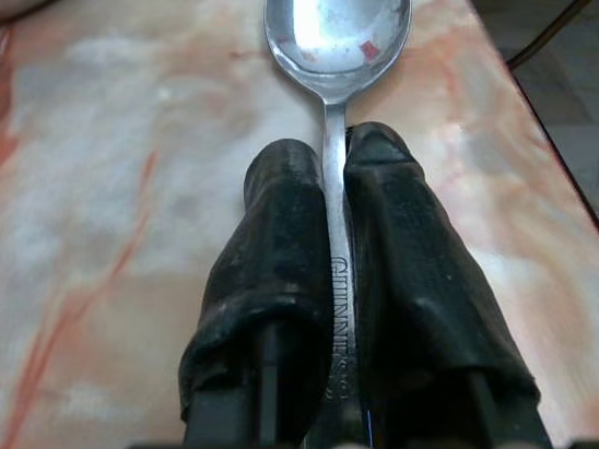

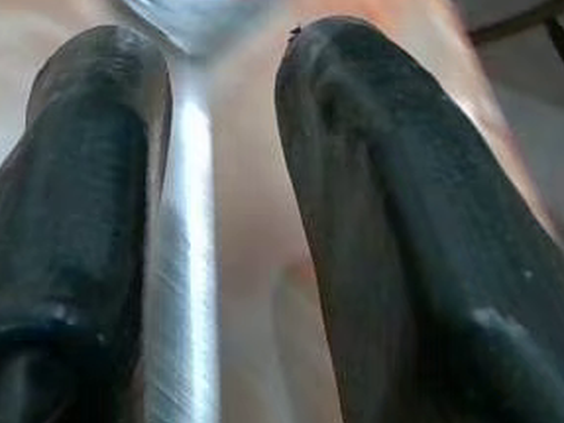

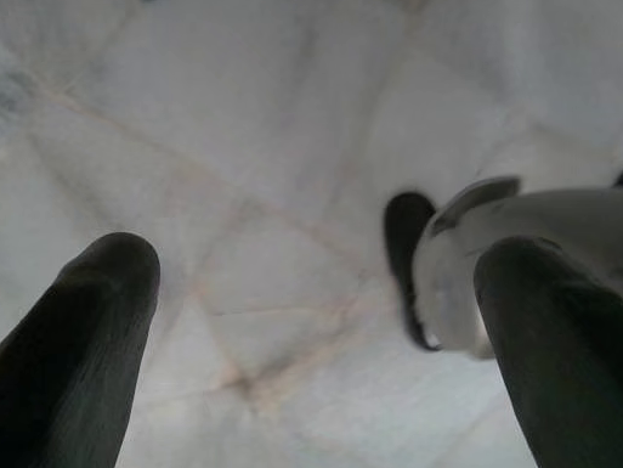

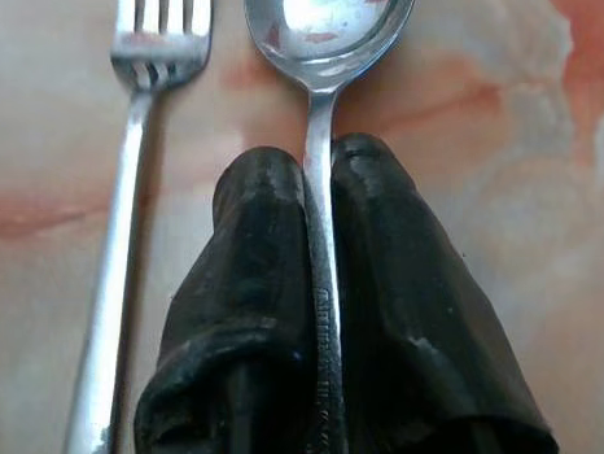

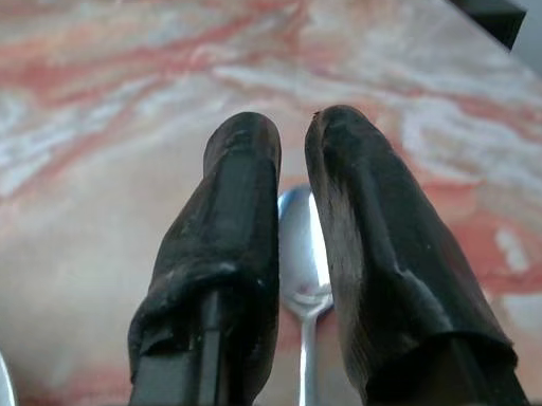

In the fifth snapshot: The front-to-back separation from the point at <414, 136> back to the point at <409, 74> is 61 mm.
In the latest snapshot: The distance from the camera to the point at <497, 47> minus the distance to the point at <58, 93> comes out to 67 mm.
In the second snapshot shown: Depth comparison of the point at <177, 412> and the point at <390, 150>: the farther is the point at <177, 412>.
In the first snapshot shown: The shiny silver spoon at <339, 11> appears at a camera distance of 133 mm.
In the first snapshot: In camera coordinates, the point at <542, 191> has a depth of 105 mm.
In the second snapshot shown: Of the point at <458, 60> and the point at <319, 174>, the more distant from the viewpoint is the point at <458, 60>.
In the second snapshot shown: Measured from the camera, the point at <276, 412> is 115 mm away.
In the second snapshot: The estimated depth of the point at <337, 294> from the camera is 88 mm.
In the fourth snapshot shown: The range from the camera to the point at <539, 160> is 120 mm.
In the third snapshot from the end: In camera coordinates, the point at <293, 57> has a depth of 567 mm.
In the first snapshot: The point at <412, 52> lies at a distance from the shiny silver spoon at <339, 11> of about 26 mm.
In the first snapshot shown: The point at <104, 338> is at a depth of 98 mm.
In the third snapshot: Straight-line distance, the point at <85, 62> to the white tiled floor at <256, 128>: 219 mm.
